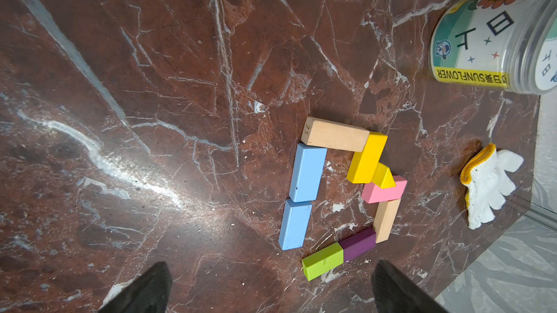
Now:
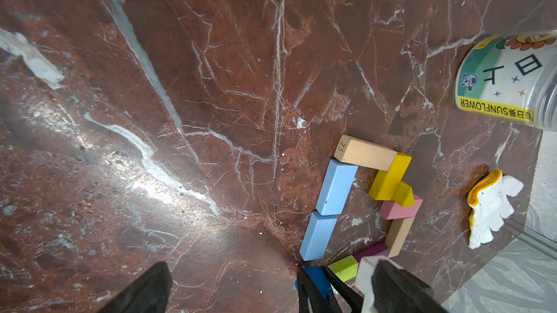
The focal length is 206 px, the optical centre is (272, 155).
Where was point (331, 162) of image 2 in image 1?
[298, 146]
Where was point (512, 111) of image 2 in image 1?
[488, 77]
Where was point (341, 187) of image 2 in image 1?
[311, 171]
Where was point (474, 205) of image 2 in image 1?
[468, 183]
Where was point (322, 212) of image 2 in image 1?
[295, 199]
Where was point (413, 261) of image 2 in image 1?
[408, 245]
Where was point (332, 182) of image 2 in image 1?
[300, 167]
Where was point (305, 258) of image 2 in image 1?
[283, 247]
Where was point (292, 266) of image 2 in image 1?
[273, 256]
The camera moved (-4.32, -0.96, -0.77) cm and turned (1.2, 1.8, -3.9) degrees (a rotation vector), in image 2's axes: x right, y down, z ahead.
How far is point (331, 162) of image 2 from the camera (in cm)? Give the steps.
In image 1: (298, 146)
Lens distortion: small
Corrected for the turn = (298, 146) rotated by (-1.2, -1.8, 3.9) degrees = (292, 152)
Disparity in x = 292 - 331 = -39 px
Pixels from centre = 292 - 272 = 20 px
Depth = (focal length · move right - pixels from centre · move ahead) / disparity = (206 · (-4.32) - 20 · (-0.77)) / (-39) = (-889.92 - (-15.4)) / (-39) = -874.52 / (-39) = 22.4 cm
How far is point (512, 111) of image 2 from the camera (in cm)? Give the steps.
In image 1: (488, 77)
Lens distortion: small
Corrected for the turn = (488, 77) rotated by (-1.2, -1.8, 3.9) degrees = (478, 98)
Disparity in x = 478 - 512 = -34 px
Pixels from centre = 478 - 272 = 206 px
Depth = (focal length · move right - pixels from centre · move ahead) / disparity = (206 · (-4.32) - 206 · (-0.77)) / (-34) = (-889.92 - (-158.62)) / (-34) = -731.3 / (-34) = 21.5 cm
